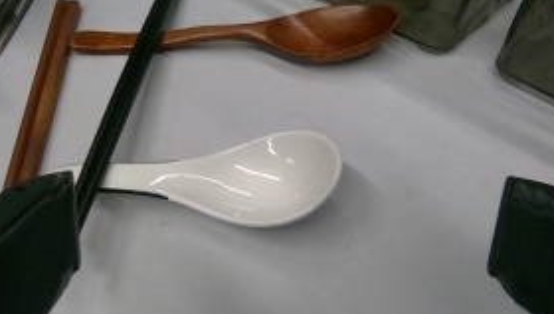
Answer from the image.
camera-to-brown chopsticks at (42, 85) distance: 22.3 centimetres.
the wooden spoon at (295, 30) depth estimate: 22.9 centimetres.
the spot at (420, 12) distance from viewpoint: 21.1 centimetres.
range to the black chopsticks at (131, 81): 20.9 centimetres.
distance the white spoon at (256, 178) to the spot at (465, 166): 8.3 centimetres.
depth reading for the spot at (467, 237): 15.8 centimetres.
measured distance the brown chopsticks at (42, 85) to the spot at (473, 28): 22.7 centimetres.
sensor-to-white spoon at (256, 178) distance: 16.4 centimetres.
